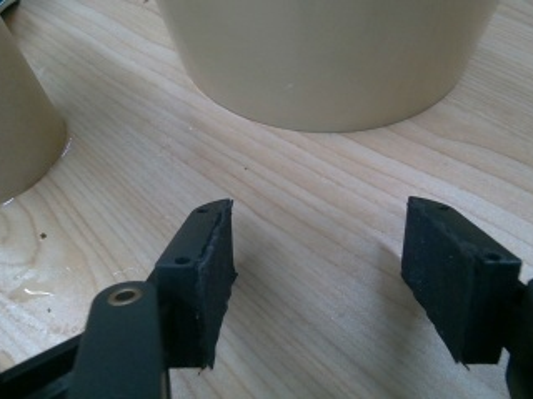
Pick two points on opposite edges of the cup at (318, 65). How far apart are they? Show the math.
True span: about 10.8 cm
Edges: (185, 65), (465, 65)
Apparent span = 465 - 185 = 280 px
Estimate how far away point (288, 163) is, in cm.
13.1
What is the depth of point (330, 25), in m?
0.100
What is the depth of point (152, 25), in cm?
17.5
